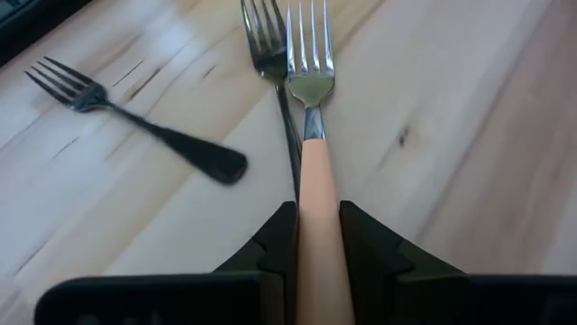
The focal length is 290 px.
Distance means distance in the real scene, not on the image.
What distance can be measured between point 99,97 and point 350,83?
138 mm

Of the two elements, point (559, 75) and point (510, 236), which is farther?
point (559, 75)

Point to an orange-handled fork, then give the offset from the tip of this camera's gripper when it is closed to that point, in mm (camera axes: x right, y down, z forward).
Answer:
(310, 81), offset (-2, -54, 12)

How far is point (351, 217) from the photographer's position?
0.302ft

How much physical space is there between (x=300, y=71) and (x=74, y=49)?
16.8 centimetres

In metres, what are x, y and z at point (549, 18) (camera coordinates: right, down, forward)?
(0.106, -0.060, 0.119)

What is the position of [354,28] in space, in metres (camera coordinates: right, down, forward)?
(0.029, -0.063, 0.135)

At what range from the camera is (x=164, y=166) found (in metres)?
0.124

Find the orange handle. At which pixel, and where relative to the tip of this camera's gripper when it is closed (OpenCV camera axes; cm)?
(317, 225), offset (-0.2, -0.1, -2.3)

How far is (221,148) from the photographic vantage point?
0.395ft

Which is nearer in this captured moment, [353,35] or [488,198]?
[488,198]

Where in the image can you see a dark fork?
[270,54]

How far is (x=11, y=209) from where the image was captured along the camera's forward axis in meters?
0.139

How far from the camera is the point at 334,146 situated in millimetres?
108

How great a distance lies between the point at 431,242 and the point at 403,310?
0.115 ft

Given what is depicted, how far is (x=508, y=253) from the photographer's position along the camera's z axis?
8.5 centimetres

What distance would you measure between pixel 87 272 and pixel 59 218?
0.115 feet

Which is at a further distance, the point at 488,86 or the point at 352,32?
the point at 352,32

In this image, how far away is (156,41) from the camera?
176 mm

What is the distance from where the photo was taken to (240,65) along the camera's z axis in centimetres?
14.1
